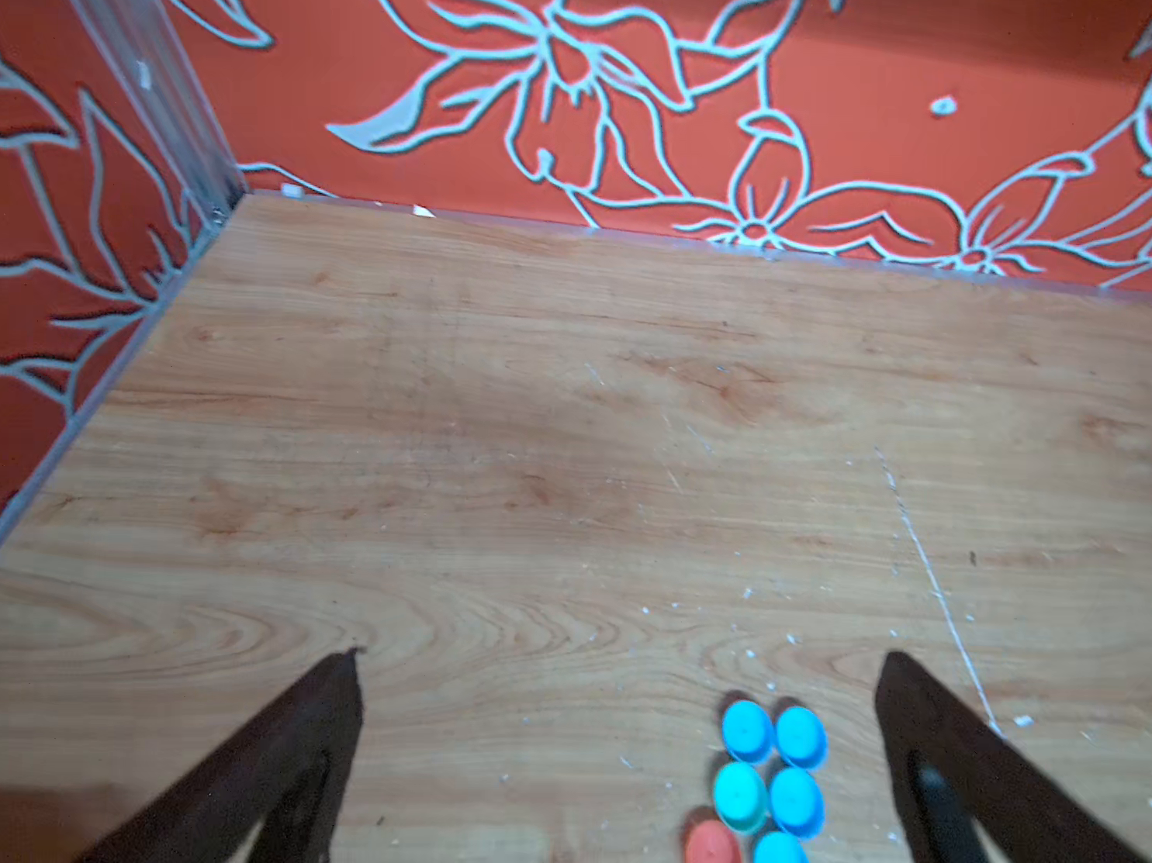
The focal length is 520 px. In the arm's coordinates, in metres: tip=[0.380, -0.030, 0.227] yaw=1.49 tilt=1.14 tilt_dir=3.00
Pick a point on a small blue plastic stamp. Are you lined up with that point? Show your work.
Small blue plastic stamp: pixel (798, 809)
Spot straight below the gripper: (562, 770)
Error right in the picture: about 0.118 m
Error up in the picture: about -0.016 m
Picture right, in the arm's axes = (cos(yaw), sin(yaw)) = (cos(1.49), sin(1.49)) = (0.081, 0.997)
Picture up, in the arm's axes = (-sin(yaw), cos(yaw)) = (-0.997, 0.081)
Move = error right * picture right + error up * picture up = 0.118 * (0.081, 0.997) + (-0.016) * (-0.997, 0.081) = (0.026, 0.116) m
Goal = tip + move = (0.380, -0.030) + (0.026, 0.116) = (0.406, 0.086) m
Length of the move = sqrt(0.026^2 + 0.116^2) = 0.119 m
Lined up (within 0.02 m)? 0.119 >= 0.02, so no
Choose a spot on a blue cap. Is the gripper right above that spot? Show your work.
Blue cap: pixel (798, 729)
Spot straight below the gripper: (562, 770)
Error right in the picture: about 0.124 m
Error up in the picture: about 0.016 m
Picture right, in the arm's axes = (cos(yaw), sin(yaw)) = (cos(1.49), sin(1.49)) = (0.081, 0.997)
Picture up, in the arm's axes = (-sin(yaw), cos(yaw)) = (-0.997, 0.081)
Move = error right * picture right + error up * picture up = 0.124 * (0.081, 0.997) + 0.016 * (-0.997, 0.081) = (-0.006, 0.125) m
Goal = tip + move = (0.380, -0.030) + (-0.006, 0.125) = (0.374, 0.095) m
Length of the move = sqrt((-0.006)^2 + 0.125^2) = 0.125 m
Lined up (within 0.02 m)? 0.125 >= 0.02, so no
